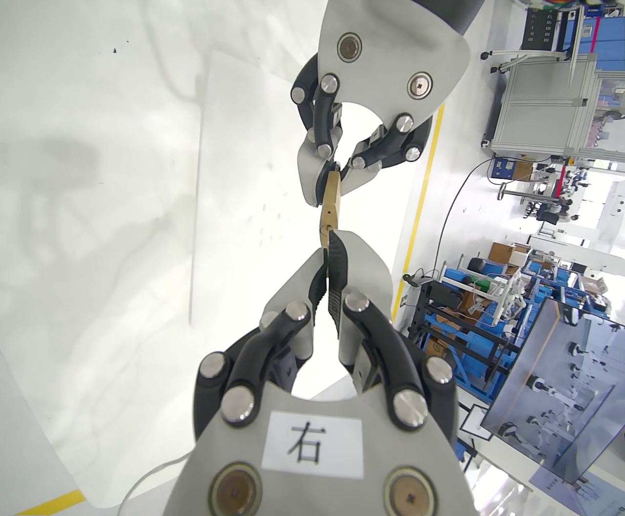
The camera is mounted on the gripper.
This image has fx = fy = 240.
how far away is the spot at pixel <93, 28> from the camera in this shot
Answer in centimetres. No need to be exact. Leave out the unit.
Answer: 15
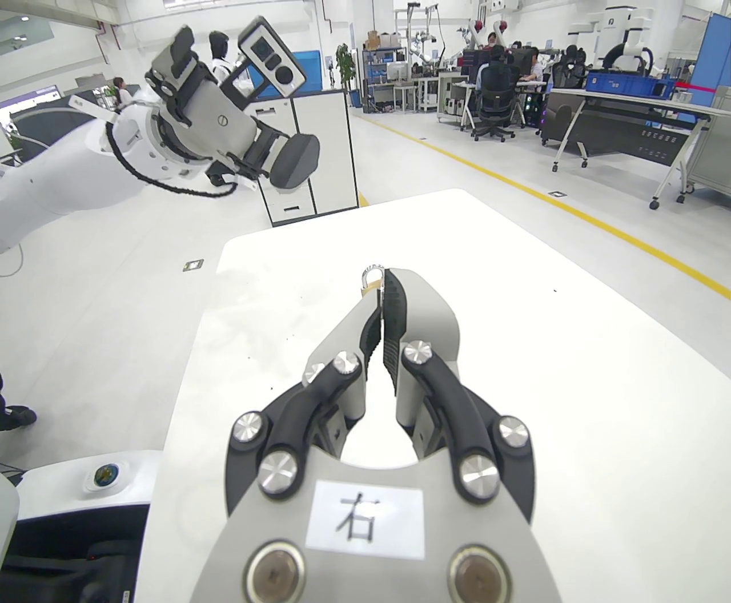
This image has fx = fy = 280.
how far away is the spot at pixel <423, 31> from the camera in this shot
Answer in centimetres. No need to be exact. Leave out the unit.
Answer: 523
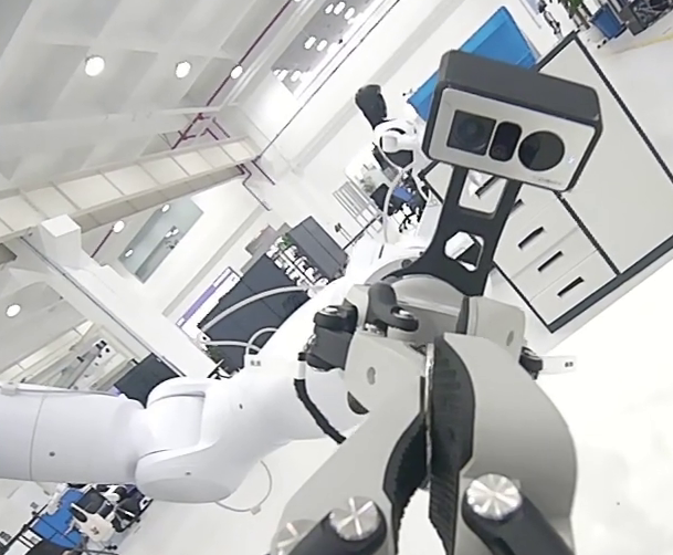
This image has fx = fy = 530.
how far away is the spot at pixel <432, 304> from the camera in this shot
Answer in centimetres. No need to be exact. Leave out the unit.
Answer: 25
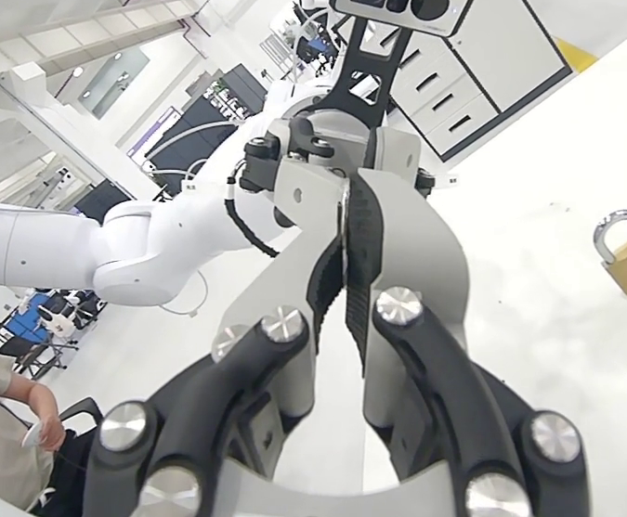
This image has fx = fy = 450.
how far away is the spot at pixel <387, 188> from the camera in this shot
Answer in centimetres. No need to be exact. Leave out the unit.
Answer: 11
